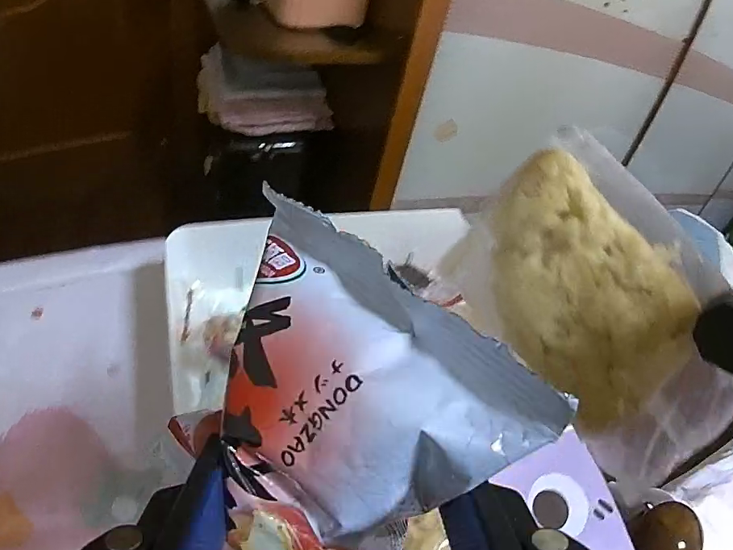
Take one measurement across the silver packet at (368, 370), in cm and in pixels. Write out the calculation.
True size ≈ 4.9 cm
Edges: (283, 485), (423, 298)
Size in the image = √((423 - 283)² + (485 - 298)²) = 234 px
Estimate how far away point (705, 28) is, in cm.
82.1
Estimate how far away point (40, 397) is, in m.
0.39
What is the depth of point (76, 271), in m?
0.47
